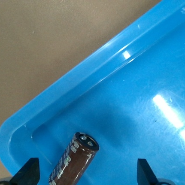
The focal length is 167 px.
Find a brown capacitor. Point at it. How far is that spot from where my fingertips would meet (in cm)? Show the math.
Where the fingertips would meet: pixel (88, 167), depth: about 16.4 cm
Brown capacitor: pixel (73, 163), depth: about 16.0 cm
Ahead = object depth - fingertip depth = 16.0 - 16.4 = -0.4 cm
Right of the fingertips: about -1.4 cm
Down from the fingertips: about -0.6 cm
Total distance = sqrt(ahead^2 + right^2 + down^2) = sqrt((-0.4)^2 + (-1.4)^2 + (-0.6)^2) = 1.6 cm
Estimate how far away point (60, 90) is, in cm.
14.8
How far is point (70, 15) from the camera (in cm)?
16.6
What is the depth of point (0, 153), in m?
0.16
